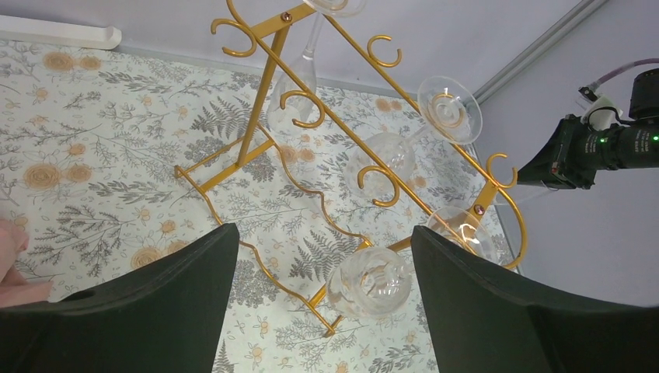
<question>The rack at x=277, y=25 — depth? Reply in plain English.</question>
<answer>About 27.4 centimeters from the camera.</answer>
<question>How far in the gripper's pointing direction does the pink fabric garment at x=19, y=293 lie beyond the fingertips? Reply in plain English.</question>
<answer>Approximately 6.8 centimeters.</answer>
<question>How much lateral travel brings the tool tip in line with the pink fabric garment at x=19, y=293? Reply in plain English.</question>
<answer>Roughly 34.7 centimeters to the left.</answer>
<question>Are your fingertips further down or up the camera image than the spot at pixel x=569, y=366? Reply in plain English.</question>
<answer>In the camera image, the fingertips appear further up.</answer>
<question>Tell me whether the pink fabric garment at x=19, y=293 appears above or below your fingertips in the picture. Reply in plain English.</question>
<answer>In the picture, the pink fabric garment at x=19, y=293 is below the fingertips.</answer>
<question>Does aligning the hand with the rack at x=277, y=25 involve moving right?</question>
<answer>no</answer>
